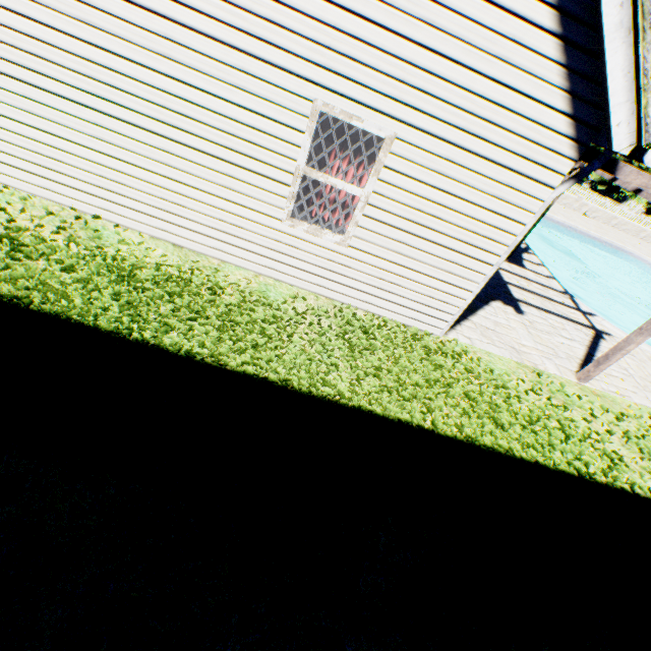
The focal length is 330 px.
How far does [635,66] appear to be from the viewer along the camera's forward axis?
2945 mm

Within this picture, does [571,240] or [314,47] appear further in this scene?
[571,240]

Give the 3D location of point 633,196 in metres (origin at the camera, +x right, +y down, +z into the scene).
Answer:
(45.32, -18.95, 47.94)

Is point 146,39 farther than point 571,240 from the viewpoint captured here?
No

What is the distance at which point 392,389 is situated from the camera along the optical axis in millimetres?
4430

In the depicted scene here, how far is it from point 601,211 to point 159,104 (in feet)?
94.5

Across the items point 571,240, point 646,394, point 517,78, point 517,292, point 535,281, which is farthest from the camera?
point 571,240

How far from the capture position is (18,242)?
13.0 ft

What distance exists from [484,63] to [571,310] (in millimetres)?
7766

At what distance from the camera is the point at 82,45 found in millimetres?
3629

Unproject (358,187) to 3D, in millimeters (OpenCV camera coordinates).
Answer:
(439, -1829, 4320)

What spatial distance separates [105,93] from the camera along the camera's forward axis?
3.90m

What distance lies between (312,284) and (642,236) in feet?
98.0

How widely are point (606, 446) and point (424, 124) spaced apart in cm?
547

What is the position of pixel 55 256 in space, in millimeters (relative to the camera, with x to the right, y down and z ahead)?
(-3403, -865, 4102)

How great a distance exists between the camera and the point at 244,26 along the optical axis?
3385 mm

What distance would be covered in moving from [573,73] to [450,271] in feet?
8.04

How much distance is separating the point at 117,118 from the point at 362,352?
14.3 feet

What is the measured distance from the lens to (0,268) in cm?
352

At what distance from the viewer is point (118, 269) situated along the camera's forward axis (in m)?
4.28

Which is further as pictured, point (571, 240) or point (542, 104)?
point (571, 240)

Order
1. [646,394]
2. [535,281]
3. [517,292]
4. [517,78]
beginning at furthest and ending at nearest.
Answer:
[535,281] → [517,292] → [646,394] → [517,78]

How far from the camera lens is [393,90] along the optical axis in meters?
3.59
